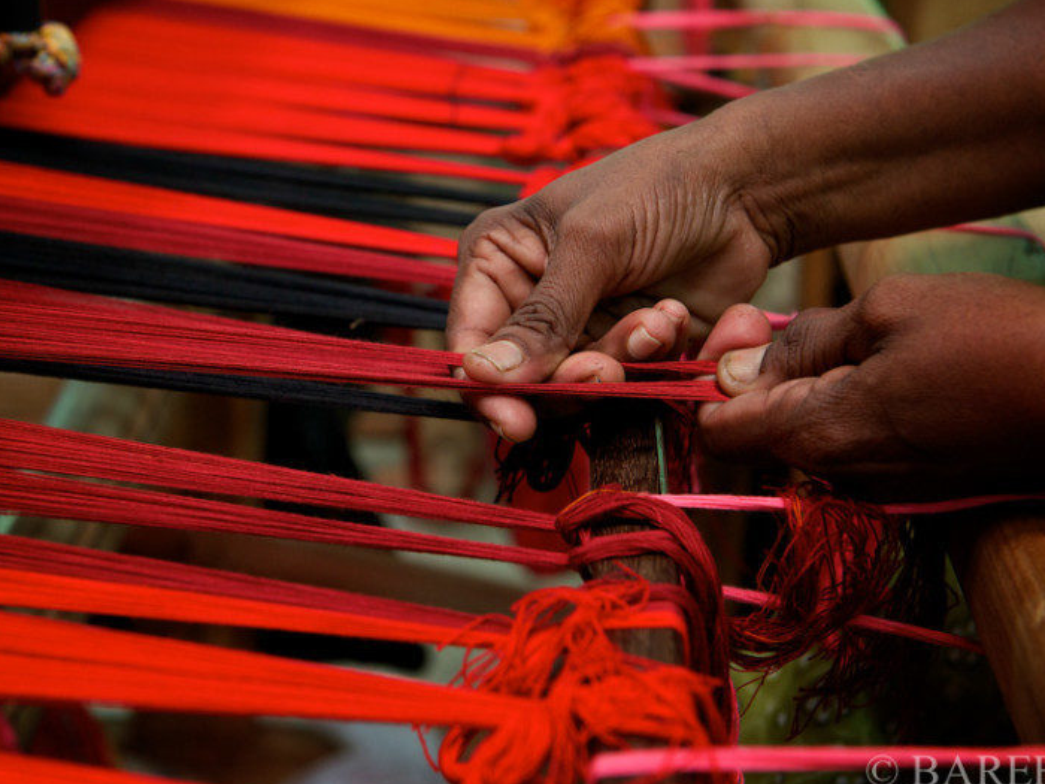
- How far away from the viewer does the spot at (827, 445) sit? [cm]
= 70.2
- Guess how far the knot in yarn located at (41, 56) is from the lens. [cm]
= 96.0
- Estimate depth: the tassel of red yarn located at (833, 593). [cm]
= 68.8
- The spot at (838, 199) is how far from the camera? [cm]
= 82.9
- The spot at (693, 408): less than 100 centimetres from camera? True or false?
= true
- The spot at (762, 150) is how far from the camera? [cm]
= 81.2
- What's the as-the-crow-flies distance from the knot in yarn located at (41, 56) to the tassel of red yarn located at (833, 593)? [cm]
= 55.1
